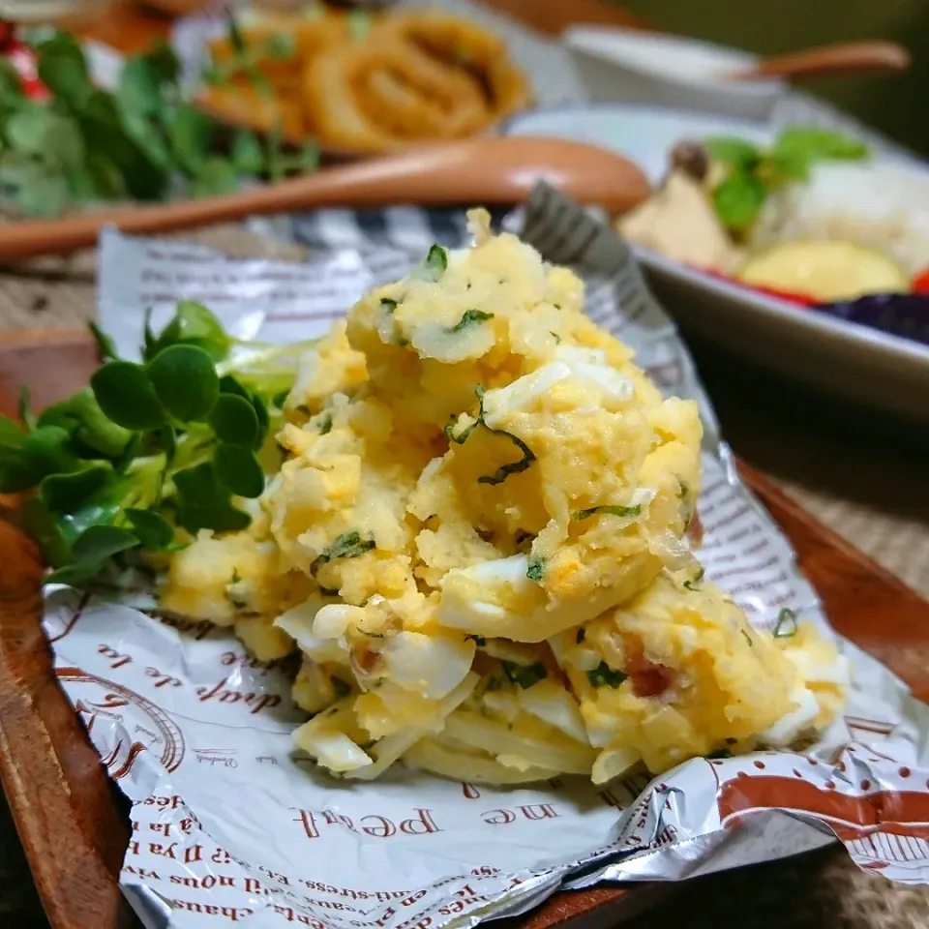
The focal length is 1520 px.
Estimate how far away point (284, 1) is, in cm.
80.2
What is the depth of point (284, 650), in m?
0.412
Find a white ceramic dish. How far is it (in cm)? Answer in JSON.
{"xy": [668, 73], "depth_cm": 71.3}
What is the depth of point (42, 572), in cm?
41.3
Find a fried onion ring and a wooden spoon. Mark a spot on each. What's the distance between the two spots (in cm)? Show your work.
Fried onion ring: at (389, 98), depth ~ 67.1 cm
Wooden spoon: at (830, 61), depth ~ 70.6 cm
Offset in the image plane ~ 20.4 cm
Depth offset = 70.6 - 67.1 = 3.5 cm
Total distance = sqrt(offset in the image plane**2 + depth offset**2) = sqrt(20.4**2 + 3.5**2) = 20.7 cm
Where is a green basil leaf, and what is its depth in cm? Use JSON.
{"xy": [818, 145], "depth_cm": 62.3}
